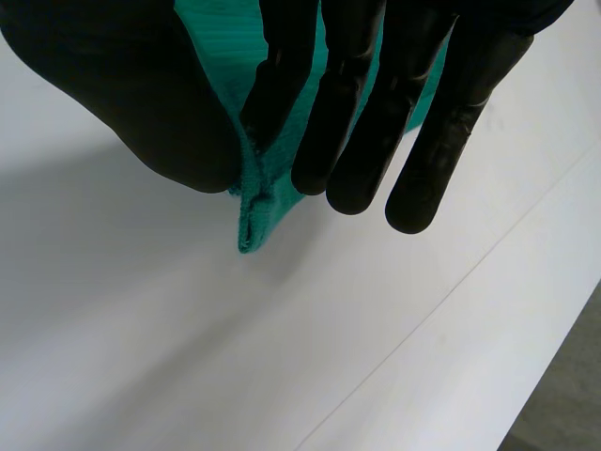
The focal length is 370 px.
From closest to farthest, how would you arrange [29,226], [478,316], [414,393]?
[29,226], [414,393], [478,316]

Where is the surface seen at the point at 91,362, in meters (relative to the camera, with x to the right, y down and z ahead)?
(-0.094, 0.064, 0.168)

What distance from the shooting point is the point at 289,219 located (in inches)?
8.95

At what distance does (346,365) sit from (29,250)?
183 millimetres

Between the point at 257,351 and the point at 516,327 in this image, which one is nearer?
the point at 257,351

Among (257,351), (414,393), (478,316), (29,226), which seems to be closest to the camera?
(29,226)

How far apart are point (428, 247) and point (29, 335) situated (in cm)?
25.3

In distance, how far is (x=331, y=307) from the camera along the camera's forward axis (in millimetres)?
233

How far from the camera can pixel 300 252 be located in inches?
8.97

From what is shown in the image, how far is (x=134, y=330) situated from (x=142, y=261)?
0.109 feet

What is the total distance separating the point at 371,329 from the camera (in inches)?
9.72

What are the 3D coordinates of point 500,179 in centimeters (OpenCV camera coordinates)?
(19.1, -4.0, 34.6)

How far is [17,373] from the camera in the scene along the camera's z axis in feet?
0.506

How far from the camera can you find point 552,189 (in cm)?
39.4

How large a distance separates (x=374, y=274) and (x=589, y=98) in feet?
1.468

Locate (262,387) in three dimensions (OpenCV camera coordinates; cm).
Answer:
(-1.9, 9.2, 20.6)

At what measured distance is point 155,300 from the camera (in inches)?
7.25

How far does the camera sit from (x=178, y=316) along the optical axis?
0.189m

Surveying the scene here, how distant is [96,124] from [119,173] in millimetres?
26

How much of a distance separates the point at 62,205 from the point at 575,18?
0.647m

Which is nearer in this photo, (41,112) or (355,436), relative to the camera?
(41,112)

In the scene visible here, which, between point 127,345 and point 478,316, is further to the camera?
point 478,316

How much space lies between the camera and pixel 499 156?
0.350m
